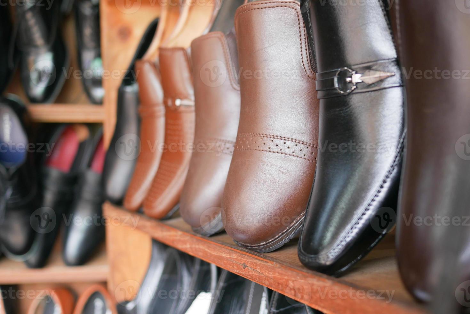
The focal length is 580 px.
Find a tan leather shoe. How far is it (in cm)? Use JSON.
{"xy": [150, 112], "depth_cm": 75.6}
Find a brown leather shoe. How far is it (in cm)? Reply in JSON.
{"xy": [212, 130], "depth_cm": 61.4}
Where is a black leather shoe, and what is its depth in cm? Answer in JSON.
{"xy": [125, 130], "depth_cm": 81.7}
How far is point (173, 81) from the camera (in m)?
0.673
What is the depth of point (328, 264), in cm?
45.6
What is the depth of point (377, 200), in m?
0.458
